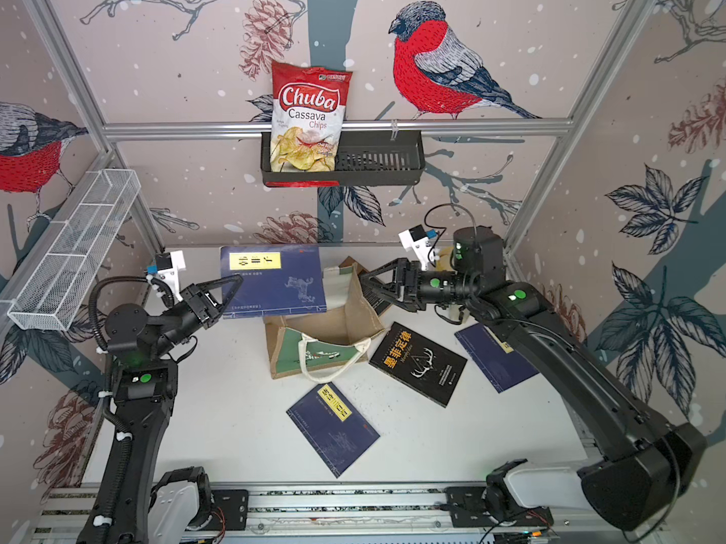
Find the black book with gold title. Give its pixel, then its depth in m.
(429, 367), 0.935 m
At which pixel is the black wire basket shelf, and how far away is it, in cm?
(365, 157), 108.7 cm
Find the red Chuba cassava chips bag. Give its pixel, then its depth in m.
(306, 127), 0.863 m
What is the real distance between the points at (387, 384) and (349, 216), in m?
0.55
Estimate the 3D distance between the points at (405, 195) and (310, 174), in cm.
38.8
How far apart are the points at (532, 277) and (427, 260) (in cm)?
72.3
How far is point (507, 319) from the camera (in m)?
0.51
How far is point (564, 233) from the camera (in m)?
1.00
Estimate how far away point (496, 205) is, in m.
1.17
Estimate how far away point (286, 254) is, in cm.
68.3
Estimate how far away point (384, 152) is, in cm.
96.5
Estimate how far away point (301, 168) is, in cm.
88.5
